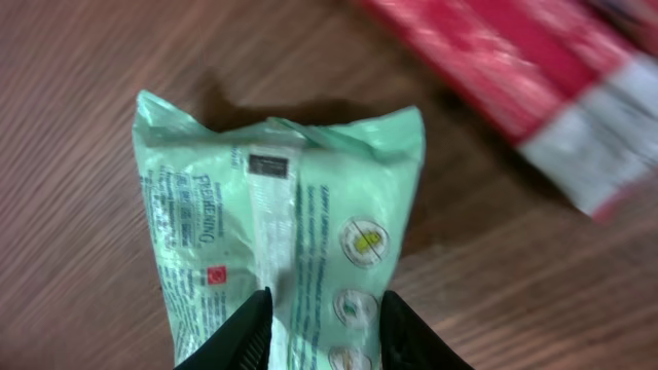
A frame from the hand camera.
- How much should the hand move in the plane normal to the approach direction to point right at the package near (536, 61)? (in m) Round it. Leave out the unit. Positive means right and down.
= 0.05, -0.07
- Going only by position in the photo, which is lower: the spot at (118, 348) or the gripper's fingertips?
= the spot at (118, 348)
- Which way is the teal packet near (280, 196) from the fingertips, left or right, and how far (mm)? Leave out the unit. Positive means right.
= -12
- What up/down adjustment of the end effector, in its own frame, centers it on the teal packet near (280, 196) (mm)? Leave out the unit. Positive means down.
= -32
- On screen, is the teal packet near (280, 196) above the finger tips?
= yes
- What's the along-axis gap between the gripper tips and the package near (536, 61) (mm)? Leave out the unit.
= 7
